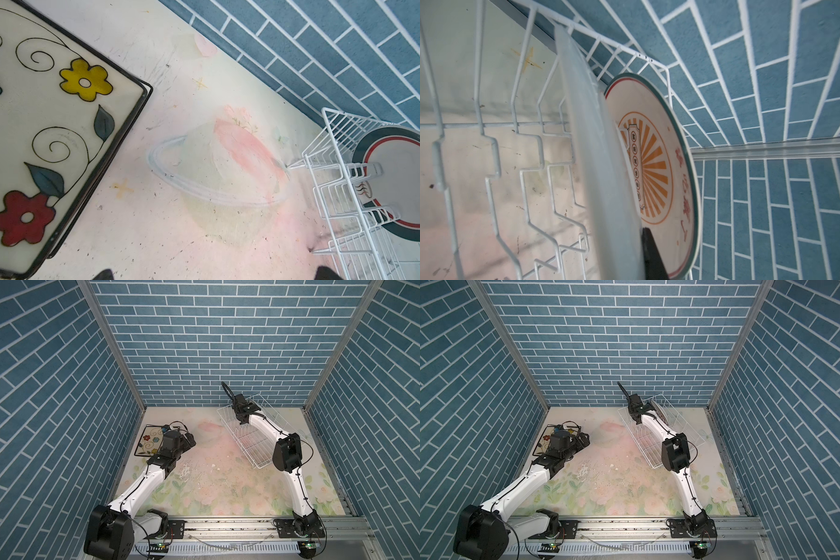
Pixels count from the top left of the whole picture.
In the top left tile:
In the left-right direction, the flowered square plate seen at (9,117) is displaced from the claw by 18.3 centimetres left.
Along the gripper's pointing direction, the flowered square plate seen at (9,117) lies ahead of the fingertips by 12.2 centimetres.
